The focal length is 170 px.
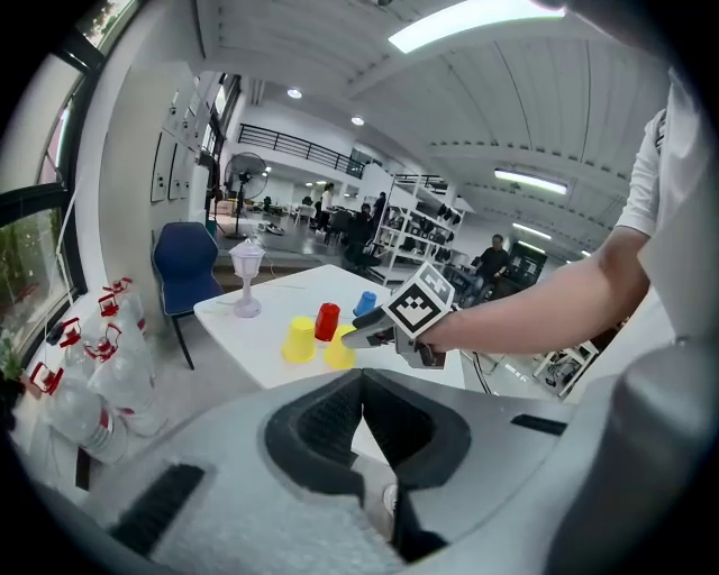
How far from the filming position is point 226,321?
1.136 ft

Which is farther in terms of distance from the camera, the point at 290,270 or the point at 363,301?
the point at 290,270

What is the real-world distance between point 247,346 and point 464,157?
3.921 metres

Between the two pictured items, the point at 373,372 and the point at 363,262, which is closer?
the point at 373,372

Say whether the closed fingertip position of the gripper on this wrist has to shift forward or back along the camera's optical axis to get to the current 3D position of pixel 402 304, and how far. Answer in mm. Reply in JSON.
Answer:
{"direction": "forward", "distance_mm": 110}

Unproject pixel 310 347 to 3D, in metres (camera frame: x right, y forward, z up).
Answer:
(-0.099, 0.328, -0.126)

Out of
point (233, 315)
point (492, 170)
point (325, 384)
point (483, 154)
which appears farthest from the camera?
point (492, 170)

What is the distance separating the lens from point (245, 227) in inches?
126.70

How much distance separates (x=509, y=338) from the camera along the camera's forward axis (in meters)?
0.176

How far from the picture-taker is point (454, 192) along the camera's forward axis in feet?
12.082

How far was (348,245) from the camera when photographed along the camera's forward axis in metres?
2.660

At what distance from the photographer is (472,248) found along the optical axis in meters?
4.420

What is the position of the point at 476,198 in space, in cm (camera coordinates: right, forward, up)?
(336.1, 395.9, 252.6)

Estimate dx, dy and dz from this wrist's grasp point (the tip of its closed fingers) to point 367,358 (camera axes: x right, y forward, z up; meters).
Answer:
(0.013, 0.276, -0.120)

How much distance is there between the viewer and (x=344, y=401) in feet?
0.271

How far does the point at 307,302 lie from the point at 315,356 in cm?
22.3

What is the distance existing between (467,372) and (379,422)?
1.981m

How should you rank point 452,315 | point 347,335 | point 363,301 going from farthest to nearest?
point 363,301
point 347,335
point 452,315

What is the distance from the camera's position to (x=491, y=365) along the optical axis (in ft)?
5.390

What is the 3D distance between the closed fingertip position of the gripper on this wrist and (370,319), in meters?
0.236

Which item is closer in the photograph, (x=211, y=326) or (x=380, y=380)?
(x=380, y=380)

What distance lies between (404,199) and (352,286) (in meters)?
2.761

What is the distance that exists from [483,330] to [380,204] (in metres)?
3.330

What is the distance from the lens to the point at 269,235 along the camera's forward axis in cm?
318.3

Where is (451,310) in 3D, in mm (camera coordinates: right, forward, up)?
(140, 238, -37)

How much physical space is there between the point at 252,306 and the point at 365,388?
0.416m

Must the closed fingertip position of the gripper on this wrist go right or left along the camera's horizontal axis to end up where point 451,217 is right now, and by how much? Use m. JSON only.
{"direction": "right", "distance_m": 1.996}
